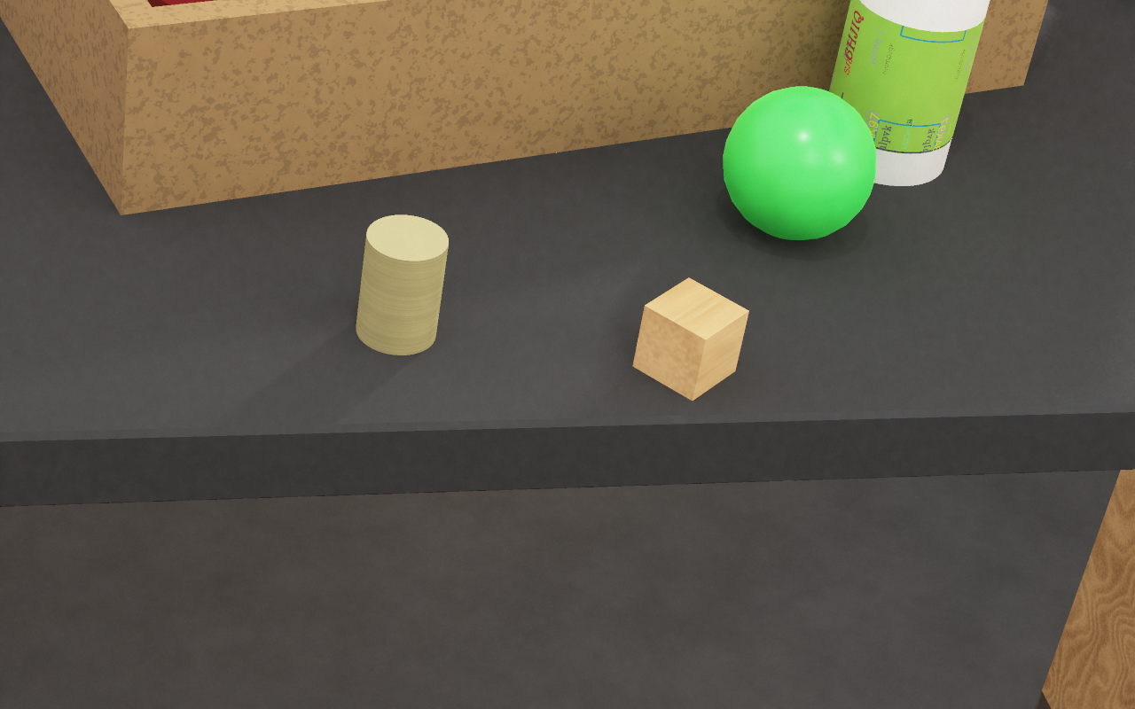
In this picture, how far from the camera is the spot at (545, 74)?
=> 35.6 inches
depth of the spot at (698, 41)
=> 36.6 inches
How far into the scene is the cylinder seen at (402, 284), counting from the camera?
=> 31.2 inches
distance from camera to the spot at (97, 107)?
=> 33.7 inches
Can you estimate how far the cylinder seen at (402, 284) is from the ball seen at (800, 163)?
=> 6.4 inches
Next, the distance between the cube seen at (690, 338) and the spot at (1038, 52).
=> 13.0 inches
